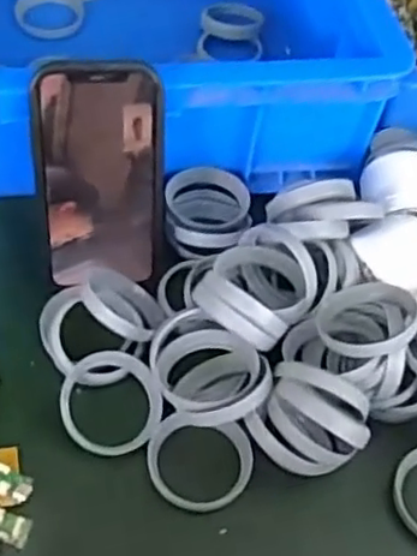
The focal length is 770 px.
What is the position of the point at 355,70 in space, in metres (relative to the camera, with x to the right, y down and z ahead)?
(0.095, -0.136, 0.497)

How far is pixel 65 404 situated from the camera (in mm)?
447

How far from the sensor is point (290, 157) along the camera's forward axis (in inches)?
21.92

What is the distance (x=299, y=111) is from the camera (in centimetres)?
51.3

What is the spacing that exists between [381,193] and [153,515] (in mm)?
260

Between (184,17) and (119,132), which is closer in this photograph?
(119,132)

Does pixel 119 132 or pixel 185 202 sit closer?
pixel 119 132

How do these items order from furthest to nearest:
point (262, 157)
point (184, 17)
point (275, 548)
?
point (184, 17)
point (262, 157)
point (275, 548)

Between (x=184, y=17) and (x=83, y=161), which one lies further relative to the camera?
(x=184, y=17)

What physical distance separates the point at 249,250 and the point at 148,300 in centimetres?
7.4

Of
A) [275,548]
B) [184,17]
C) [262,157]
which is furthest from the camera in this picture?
[184,17]

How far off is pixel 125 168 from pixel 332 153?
0.168m

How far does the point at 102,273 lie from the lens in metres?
0.497

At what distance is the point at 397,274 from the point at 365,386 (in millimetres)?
97

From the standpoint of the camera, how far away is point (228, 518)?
16.94 inches

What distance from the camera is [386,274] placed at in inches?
19.88

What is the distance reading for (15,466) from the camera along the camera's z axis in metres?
0.424

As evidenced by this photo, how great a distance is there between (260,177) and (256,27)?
195mm

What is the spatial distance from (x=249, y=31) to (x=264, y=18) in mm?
21

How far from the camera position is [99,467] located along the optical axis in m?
0.433

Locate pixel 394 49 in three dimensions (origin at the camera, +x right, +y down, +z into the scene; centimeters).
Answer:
(12.2, -15.0, 49.9)

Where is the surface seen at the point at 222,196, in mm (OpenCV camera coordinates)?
(10, -59, 555)

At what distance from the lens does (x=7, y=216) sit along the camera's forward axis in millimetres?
532
